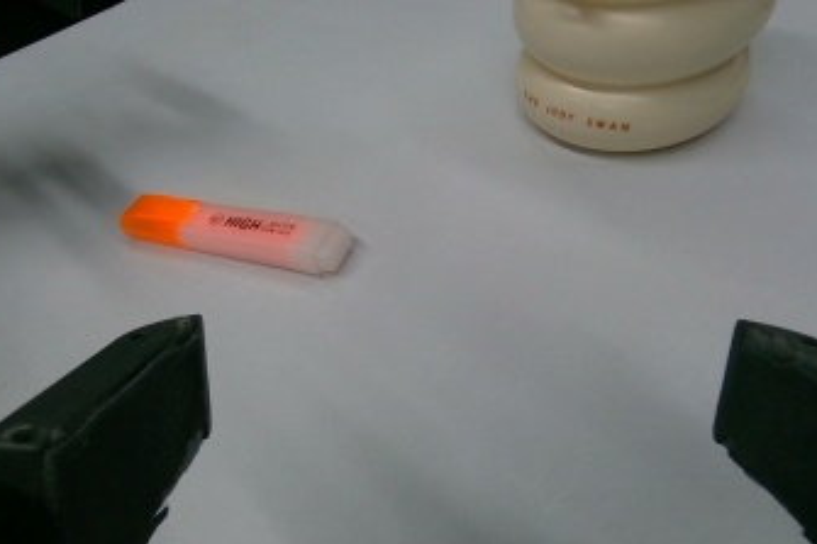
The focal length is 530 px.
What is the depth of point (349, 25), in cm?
37.5
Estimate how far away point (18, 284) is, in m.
0.26
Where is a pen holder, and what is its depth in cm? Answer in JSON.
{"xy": [632, 76], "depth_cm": 20.4}
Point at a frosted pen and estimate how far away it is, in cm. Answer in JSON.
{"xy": [286, 240], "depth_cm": 22.0}
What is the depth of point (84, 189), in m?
0.30
